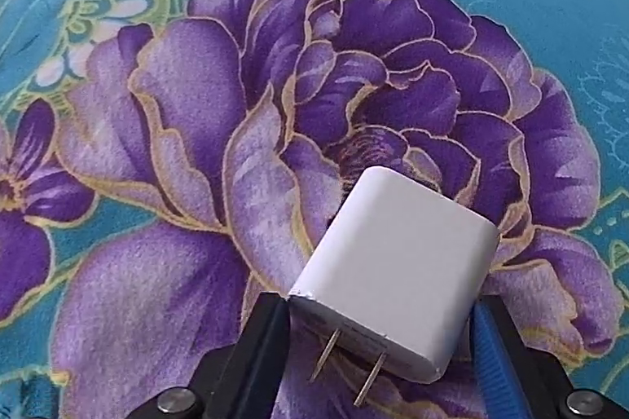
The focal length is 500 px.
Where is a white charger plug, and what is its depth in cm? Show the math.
Pixel: (406, 253)
Edge pixels: (315, 250), (463, 336)
Apparent size = sqrt((463 - 315)^2 + (336 - 250)^2) = 171 px
Real size: about 4.1 cm
Distance from the camera = focal length * real size / apparent size = 500 * 4.1 / 171 = 12.0 cm
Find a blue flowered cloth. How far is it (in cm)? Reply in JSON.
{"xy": [529, 8], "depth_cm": 22.1}
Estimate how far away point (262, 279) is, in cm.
13.4
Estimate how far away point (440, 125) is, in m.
0.175
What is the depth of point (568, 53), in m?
0.207
